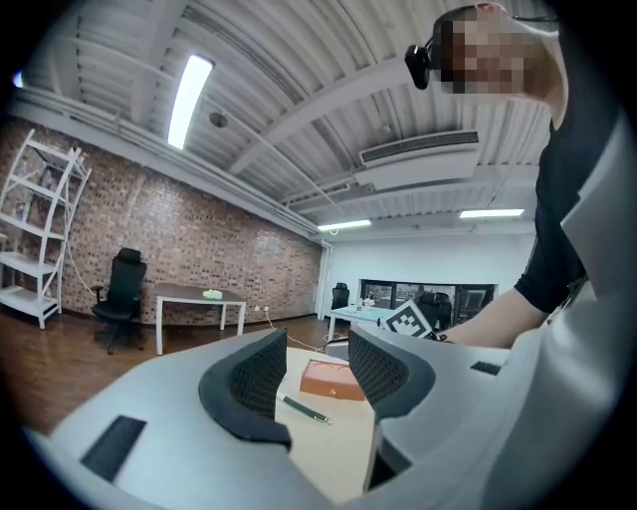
Could you estimate how far the spot at pixel (282, 298) is from the camera (cm)?
Answer:
362 cm
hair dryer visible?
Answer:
No
The orange tray — depth (cm)?
Answer:
47 cm
